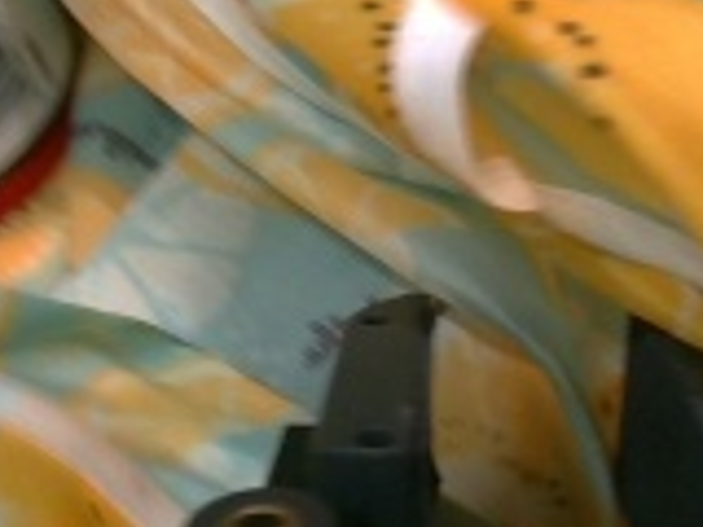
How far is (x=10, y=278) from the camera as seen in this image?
0.482ft

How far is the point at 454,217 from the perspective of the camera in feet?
0.330

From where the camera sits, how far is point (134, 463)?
11.1 cm

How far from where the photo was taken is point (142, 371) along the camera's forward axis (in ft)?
0.402

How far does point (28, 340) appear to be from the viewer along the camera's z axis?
0.128m

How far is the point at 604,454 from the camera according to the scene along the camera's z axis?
0.094m

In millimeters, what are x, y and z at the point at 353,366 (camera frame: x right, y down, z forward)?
(0, 9, 86)

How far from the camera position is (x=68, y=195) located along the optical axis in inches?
6.22

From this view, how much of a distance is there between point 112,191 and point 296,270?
0.142 ft

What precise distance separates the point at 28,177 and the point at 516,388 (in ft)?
0.307

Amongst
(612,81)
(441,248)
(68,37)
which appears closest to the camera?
(612,81)

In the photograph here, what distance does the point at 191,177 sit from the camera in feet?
0.469

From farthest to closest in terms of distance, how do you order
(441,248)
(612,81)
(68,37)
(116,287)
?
(68,37), (116,287), (441,248), (612,81)

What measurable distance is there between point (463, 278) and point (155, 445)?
42 mm

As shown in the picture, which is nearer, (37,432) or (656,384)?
(656,384)

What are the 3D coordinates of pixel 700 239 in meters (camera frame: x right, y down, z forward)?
(0.029, -0.002, 0.076)

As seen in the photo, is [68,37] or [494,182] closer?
[494,182]

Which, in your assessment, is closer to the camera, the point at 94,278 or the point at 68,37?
the point at 94,278

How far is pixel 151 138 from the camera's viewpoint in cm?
15.6

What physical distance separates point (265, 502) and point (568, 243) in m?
0.037

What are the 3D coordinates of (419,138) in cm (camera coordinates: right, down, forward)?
(0.7, -1.3, 9.9)

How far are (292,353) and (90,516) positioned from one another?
3.1 cm
